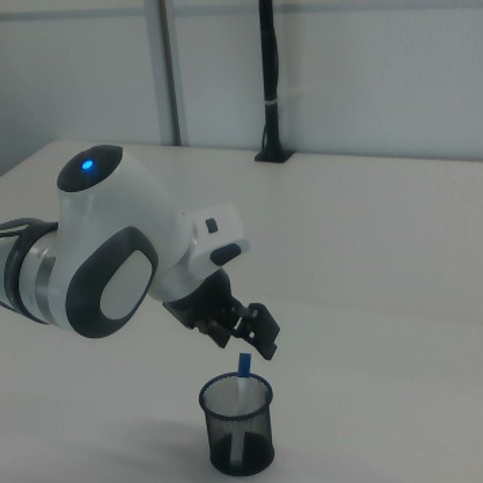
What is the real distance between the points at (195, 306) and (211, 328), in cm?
12.9
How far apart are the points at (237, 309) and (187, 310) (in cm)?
6.1
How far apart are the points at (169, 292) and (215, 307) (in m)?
0.068
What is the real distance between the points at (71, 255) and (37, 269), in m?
0.044
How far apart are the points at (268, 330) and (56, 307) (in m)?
0.285
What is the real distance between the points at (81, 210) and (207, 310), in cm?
21.0
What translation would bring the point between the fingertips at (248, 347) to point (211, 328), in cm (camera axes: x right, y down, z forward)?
-4.5, -2.3, -0.3
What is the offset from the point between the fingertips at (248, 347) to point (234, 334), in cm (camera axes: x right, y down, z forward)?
-2.4, -1.6, -7.2
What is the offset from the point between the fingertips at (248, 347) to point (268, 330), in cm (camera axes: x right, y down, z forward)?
1.5, -2.1, -7.5
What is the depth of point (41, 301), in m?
0.779
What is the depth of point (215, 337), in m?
1.023
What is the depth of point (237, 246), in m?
0.845
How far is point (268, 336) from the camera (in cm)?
93.9
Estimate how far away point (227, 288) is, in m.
0.908
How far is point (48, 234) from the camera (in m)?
0.808
